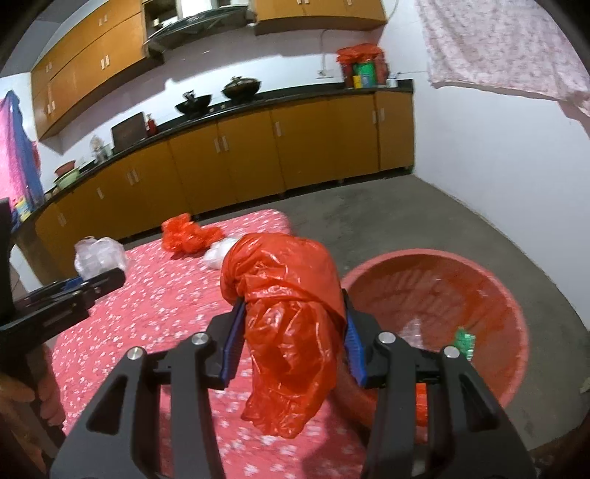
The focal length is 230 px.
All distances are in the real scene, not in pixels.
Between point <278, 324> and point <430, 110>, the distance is 185.3 centimetres.
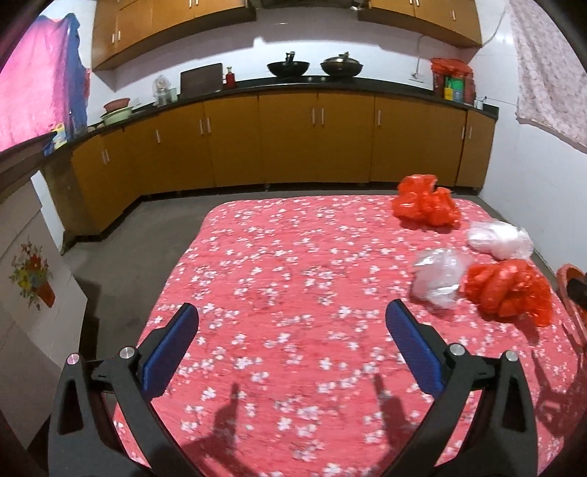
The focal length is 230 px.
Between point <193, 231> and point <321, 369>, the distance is 130.3 centimetres.
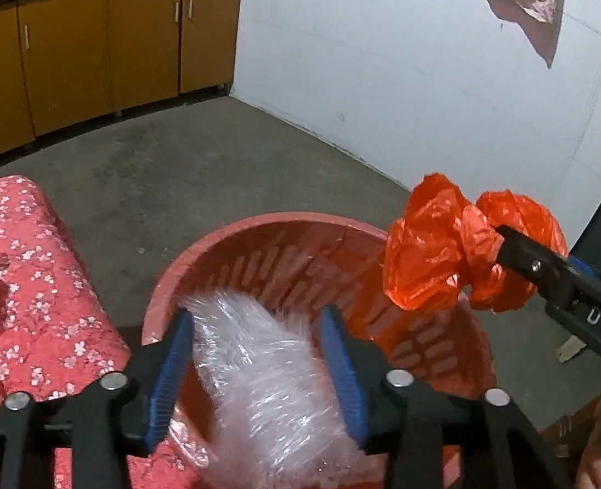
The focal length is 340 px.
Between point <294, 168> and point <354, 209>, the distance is 31.7 centimetres.
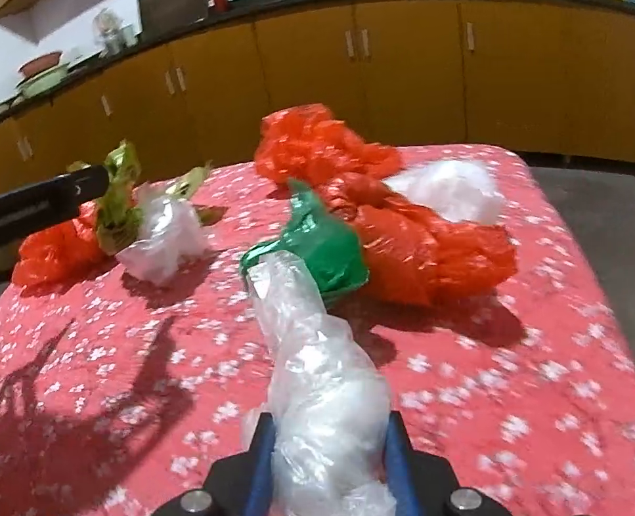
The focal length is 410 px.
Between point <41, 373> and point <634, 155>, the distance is 195.9 centimetres.
